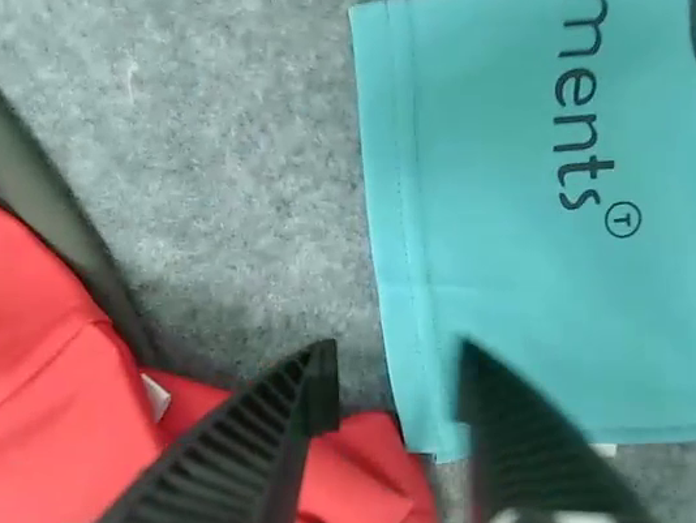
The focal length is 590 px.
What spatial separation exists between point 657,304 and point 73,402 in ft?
0.597

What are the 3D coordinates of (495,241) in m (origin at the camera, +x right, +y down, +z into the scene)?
(0.049, -0.006, 0.192)

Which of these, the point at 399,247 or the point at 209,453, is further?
the point at 399,247

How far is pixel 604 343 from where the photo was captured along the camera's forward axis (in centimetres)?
19.4

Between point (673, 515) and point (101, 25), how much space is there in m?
0.253

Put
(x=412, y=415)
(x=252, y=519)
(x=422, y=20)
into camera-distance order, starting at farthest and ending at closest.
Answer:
(x=412, y=415) > (x=422, y=20) > (x=252, y=519)

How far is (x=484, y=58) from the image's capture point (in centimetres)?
18.2

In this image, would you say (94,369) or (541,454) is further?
(94,369)

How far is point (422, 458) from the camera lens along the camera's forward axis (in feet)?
0.682

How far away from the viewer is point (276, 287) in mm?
199

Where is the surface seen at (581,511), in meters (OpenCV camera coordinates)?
(0.032, 0.034, 0.080)

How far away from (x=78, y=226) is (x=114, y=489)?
0.278ft

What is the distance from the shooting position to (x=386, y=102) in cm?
18.6

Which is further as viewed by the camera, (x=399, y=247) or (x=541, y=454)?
(x=399, y=247)

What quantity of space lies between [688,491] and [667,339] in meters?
0.057

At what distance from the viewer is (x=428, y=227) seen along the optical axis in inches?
7.58

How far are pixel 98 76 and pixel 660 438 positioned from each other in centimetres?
22.1

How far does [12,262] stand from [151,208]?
45 millimetres

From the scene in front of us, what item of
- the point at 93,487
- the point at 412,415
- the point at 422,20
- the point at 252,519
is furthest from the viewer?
the point at 412,415

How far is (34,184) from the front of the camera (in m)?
0.193

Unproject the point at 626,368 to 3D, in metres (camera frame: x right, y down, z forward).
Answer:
(0.094, 0.036, 0.195)

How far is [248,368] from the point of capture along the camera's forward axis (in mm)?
204

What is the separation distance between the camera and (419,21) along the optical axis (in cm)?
18.1
